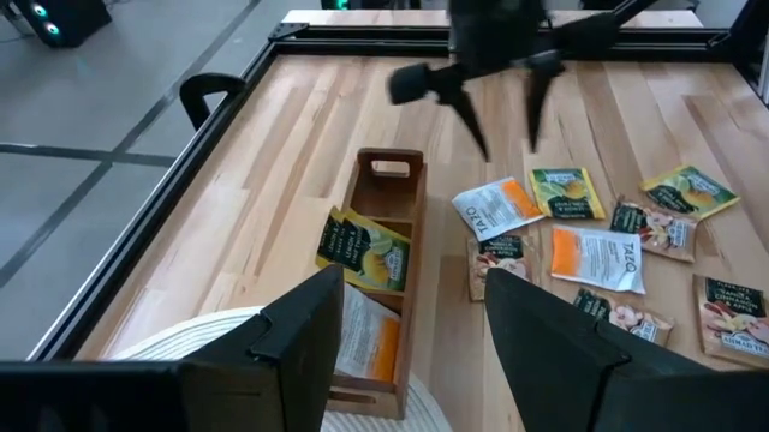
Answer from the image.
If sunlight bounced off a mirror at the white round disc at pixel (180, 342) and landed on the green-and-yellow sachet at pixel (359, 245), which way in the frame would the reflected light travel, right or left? Right.
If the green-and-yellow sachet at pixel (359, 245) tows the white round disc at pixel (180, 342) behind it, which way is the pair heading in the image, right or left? Right.
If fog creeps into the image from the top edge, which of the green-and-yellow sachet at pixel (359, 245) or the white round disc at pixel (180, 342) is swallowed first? The green-and-yellow sachet.
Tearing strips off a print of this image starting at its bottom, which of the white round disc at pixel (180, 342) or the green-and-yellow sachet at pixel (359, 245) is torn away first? The white round disc.
